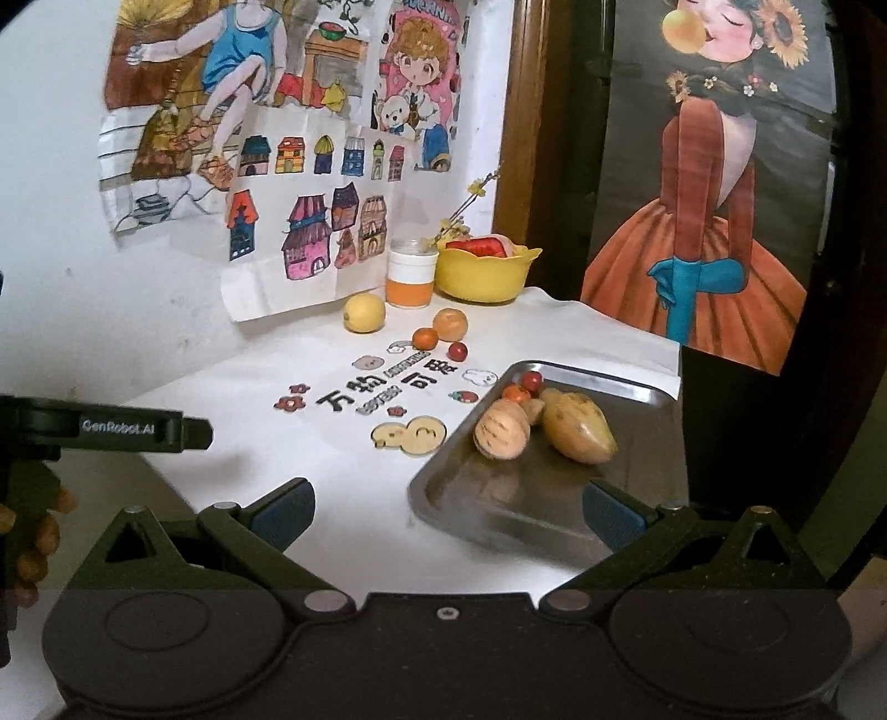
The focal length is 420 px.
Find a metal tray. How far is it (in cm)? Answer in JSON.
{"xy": [521, 506], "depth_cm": 29.7}
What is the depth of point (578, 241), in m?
0.969
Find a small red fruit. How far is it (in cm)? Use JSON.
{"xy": [457, 353], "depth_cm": 51.0}
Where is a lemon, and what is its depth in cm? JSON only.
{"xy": [365, 310], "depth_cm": 54.4}
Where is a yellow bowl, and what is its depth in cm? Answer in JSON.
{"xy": [472, 278], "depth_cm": 68.7}
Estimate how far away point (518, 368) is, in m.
0.491
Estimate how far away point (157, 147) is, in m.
0.280
